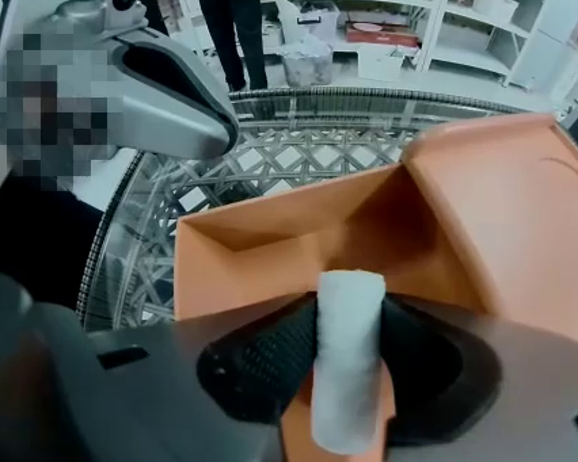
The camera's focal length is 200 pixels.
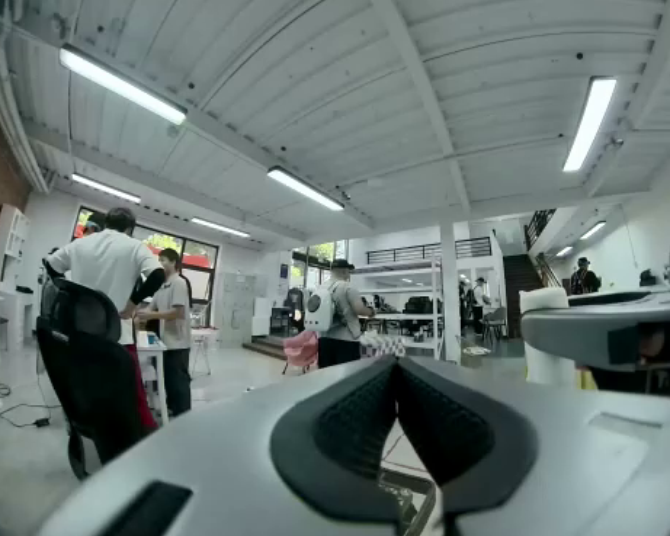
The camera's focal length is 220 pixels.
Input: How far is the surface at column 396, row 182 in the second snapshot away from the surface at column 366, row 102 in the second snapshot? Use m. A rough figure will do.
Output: 1.37 m
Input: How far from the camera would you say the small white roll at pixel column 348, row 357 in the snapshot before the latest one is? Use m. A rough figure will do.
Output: Around 0.09 m.
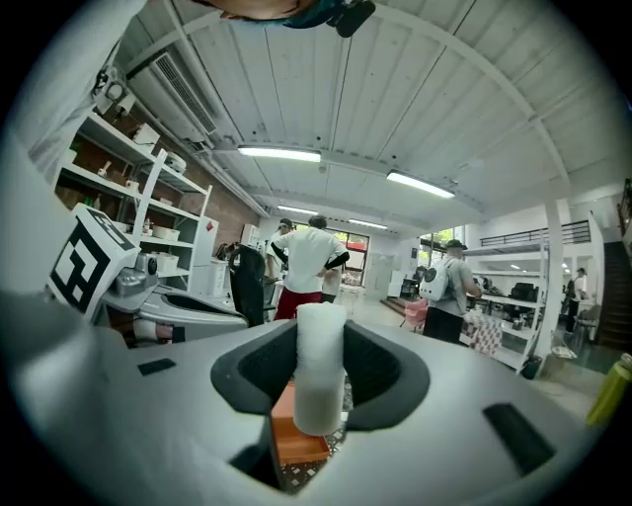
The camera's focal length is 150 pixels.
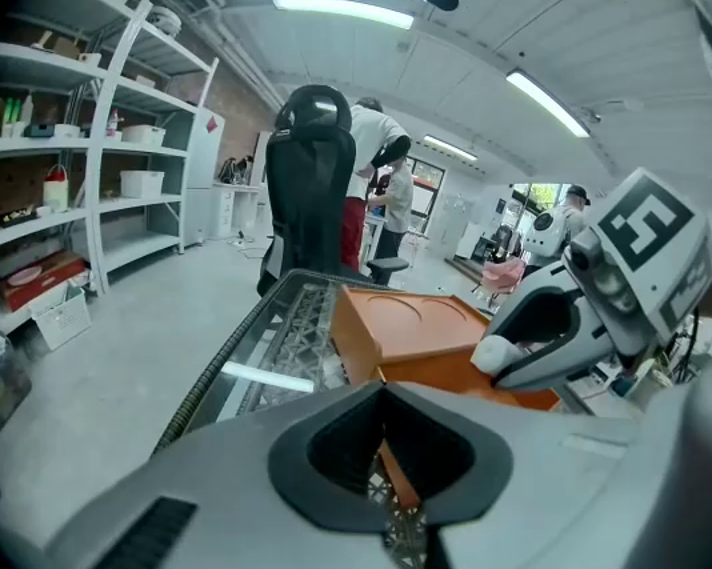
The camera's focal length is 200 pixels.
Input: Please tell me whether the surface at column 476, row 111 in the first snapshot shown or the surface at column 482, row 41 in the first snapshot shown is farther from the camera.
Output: My answer is the surface at column 482, row 41 in the first snapshot shown.
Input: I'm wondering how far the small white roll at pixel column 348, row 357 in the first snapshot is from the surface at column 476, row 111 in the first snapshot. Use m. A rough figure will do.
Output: Roughly 0.31 m.
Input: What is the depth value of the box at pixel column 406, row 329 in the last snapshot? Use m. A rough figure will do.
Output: The depth is 0.25 m.
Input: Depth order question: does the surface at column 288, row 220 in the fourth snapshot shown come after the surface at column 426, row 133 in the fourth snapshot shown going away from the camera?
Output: No
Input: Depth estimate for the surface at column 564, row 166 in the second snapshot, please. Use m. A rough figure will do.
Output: I'd say 1.24 m.
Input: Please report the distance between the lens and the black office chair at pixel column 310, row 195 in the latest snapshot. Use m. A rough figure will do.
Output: It's roughly 0.62 m from the lens.
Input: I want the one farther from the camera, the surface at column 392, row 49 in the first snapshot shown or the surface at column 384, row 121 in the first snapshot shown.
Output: I think the surface at column 392, row 49 in the first snapshot shown.
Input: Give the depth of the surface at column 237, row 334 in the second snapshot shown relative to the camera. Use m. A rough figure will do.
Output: Depth: 5.47 m.
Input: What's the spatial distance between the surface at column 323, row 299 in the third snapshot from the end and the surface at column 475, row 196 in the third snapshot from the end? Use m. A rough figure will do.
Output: About 2.83 m, straight-line.
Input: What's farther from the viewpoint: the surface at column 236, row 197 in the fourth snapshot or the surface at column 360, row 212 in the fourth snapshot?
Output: The surface at column 236, row 197 in the fourth snapshot, it's more distant.
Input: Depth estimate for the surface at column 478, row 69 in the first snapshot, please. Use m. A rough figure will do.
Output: Looks like 1.07 m.
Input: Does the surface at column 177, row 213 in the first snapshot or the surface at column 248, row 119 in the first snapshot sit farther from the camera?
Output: The surface at column 248, row 119 in the first snapshot lies farther out.
